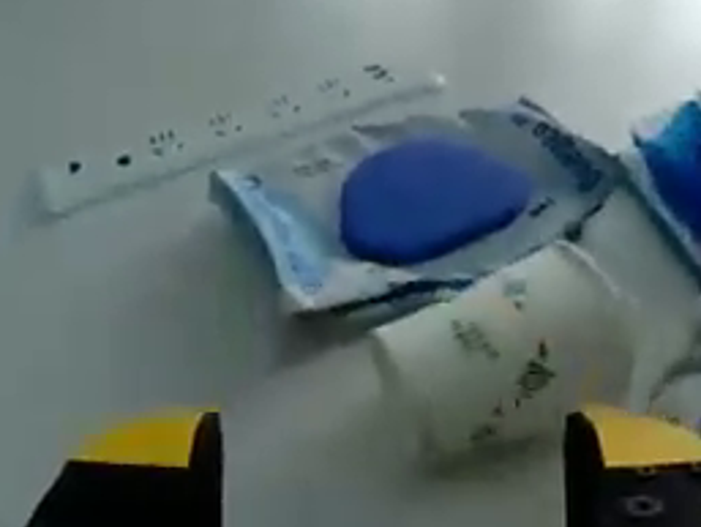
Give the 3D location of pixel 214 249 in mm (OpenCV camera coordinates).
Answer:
(-73, -6, 305)

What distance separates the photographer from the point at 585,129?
14.29 inches

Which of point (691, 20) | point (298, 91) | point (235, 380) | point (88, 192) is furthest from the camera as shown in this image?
point (691, 20)

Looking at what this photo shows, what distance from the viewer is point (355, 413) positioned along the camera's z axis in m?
0.245

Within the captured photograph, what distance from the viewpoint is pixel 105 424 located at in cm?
24.1

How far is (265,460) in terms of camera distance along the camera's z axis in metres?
0.234

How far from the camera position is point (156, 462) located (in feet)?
0.309

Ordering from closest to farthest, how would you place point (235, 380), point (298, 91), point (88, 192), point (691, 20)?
point (235, 380)
point (88, 192)
point (298, 91)
point (691, 20)

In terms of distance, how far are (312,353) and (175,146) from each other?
177mm

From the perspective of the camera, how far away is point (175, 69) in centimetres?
42.1

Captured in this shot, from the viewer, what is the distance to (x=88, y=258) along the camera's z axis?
0.302 metres

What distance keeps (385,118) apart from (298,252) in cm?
13.8

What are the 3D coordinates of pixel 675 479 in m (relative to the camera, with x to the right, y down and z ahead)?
(0.050, 0.038, 0.080)

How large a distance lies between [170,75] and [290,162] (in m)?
0.159

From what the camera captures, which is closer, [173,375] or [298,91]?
[173,375]

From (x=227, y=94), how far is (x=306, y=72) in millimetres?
61

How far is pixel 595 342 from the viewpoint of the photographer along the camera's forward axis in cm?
20.0

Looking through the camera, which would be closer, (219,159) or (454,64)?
(219,159)

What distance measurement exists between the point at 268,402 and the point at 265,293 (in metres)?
0.059

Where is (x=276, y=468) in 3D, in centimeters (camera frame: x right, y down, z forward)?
(-3.2, 8.6, 23.1)

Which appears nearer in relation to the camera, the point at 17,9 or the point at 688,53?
the point at 688,53

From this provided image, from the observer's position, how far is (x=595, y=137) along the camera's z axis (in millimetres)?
356

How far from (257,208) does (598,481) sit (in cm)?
23.7
